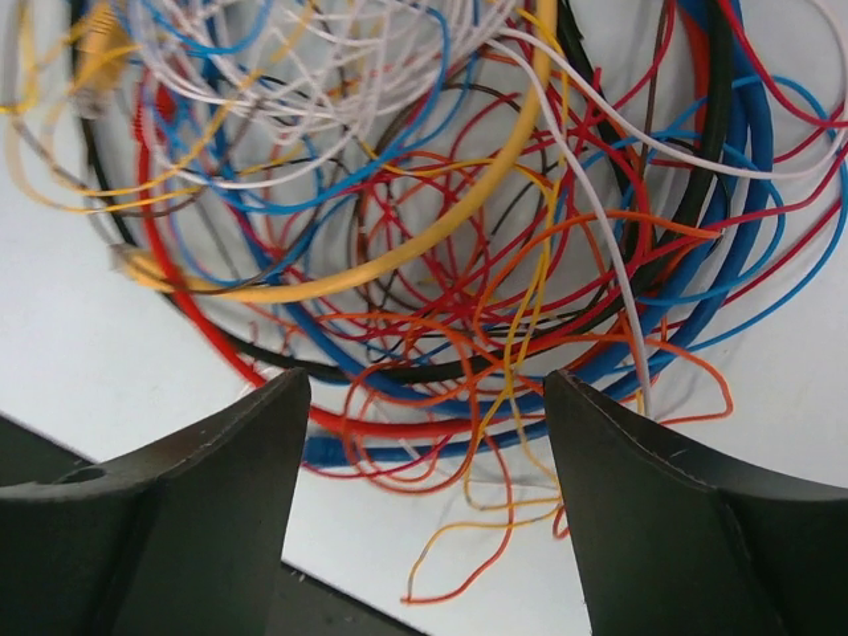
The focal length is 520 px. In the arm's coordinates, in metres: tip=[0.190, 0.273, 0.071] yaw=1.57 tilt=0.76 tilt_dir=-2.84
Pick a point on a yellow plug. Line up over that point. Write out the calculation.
Yellow plug: pixel (104, 36)
Spot straight below the gripper: (452, 354)
Gap right in the image ≈ -0.135 m
Gap up in the image ≈ 0.117 m
Image right, in the arm's axes = (cos(yaw), sin(yaw)) = (cos(1.57), sin(1.57)) = (0.001, 1.000)
Image up, in the arm's axes = (-sin(yaw), cos(yaw)) = (-1.000, 0.001)
Move = gap right * image right + gap up * image up = -0.135 * (0.001, 1.000) + 0.117 * (-1.000, 0.001) = (-0.117, -0.135) m
Target = tip + move = (0.190, 0.273) + (-0.117, -0.135) = (0.073, 0.138) m
Distance to move = sqrt((-0.117)^2 + (-0.135)^2) = 0.179 m
Lined up already (within 0.02 m)? 0.179 >= 0.02, so no
